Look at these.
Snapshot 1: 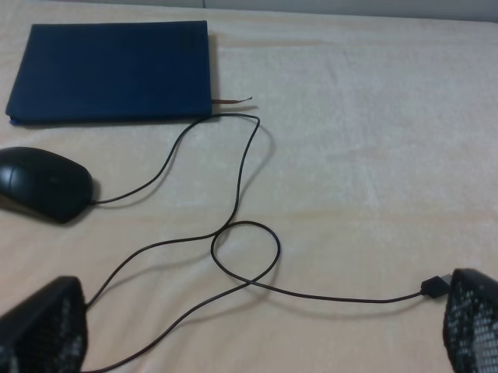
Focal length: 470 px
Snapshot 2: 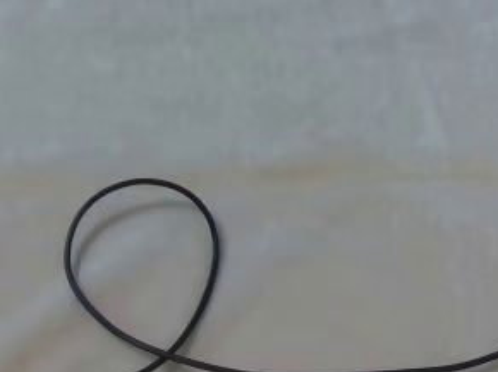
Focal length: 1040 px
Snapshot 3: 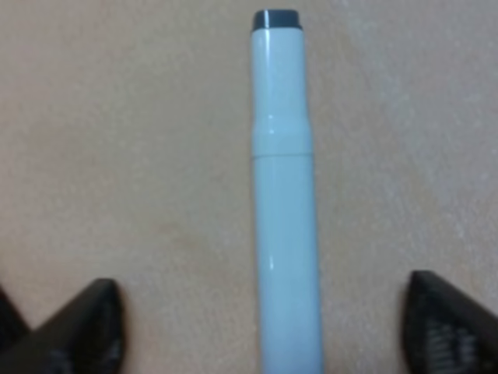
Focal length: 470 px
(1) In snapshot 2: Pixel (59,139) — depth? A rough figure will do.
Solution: 44cm
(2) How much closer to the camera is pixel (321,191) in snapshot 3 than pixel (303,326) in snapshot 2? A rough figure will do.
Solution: 28cm
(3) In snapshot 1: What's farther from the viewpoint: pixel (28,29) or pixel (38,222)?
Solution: pixel (28,29)
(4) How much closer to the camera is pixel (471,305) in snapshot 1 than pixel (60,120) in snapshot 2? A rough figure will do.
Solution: 35cm
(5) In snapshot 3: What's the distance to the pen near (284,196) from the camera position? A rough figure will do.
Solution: 12cm
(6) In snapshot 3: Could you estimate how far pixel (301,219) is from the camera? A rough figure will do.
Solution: 12cm
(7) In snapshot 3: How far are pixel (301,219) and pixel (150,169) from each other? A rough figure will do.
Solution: 4cm
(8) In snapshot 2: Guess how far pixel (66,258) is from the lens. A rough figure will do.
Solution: 41cm
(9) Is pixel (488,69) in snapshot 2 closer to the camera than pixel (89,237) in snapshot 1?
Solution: no
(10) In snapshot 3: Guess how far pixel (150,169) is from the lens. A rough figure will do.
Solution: 12cm
